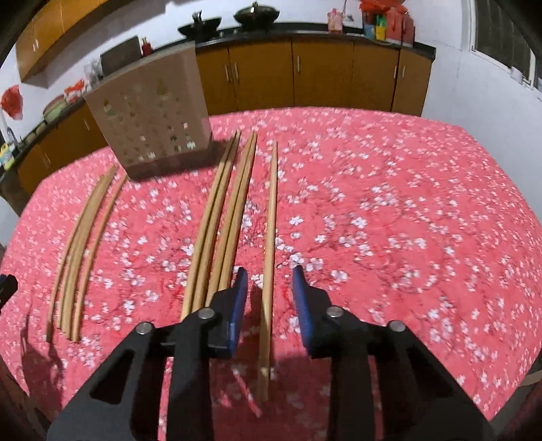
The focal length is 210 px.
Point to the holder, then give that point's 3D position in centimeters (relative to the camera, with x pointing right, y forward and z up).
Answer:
(152, 112), at (-12.3, 17.1, 11.2)

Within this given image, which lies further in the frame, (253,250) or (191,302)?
(253,250)

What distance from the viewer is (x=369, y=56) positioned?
3.129 feet

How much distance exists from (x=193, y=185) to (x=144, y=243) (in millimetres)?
83

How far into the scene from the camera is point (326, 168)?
218 mm

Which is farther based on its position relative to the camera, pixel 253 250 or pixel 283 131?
pixel 283 131

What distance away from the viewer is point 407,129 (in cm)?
28.7

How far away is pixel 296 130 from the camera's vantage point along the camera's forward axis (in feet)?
0.908

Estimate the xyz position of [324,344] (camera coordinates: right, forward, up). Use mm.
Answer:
(19, 65, -45)

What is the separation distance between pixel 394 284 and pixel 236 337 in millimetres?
121

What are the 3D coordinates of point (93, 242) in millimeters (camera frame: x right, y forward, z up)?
(-203, 174, -26)

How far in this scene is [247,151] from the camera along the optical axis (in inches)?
9.49

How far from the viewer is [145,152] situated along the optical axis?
0.209 metres

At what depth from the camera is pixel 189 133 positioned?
0.204m

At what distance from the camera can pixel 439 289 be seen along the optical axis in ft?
0.396

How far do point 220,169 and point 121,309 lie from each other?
174mm

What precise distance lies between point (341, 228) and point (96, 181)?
14.46 inches

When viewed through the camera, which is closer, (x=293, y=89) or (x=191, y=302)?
(x=191, y=302)
